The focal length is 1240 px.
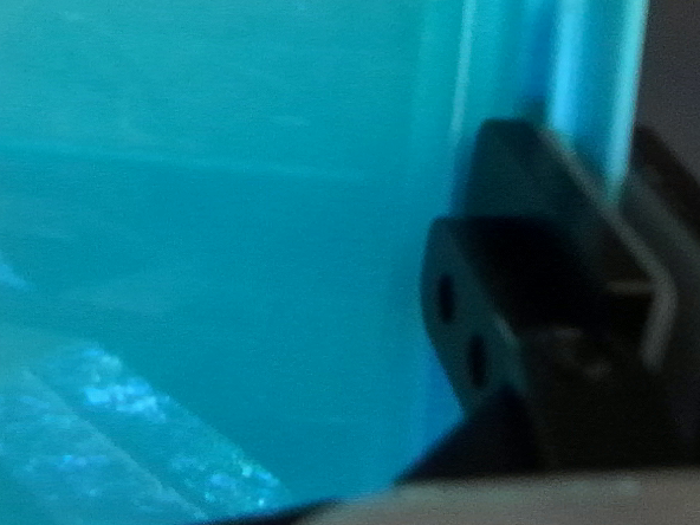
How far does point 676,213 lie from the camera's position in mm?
150

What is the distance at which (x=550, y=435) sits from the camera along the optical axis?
0.377 ft

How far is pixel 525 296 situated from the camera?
14.6 cm

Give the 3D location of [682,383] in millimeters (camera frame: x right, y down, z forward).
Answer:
(33, 12, 138)

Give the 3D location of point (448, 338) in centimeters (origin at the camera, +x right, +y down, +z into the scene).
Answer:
(1.1, 0.9, 16.1)

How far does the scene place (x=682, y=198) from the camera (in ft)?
0.506

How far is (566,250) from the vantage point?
0.147 meters

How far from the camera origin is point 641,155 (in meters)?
0.161

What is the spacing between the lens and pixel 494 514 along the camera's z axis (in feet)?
0.315

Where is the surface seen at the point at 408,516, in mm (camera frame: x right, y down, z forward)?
(4, 18, 95)

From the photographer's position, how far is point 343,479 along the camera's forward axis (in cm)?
18.0

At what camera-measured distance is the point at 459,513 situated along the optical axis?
96mm
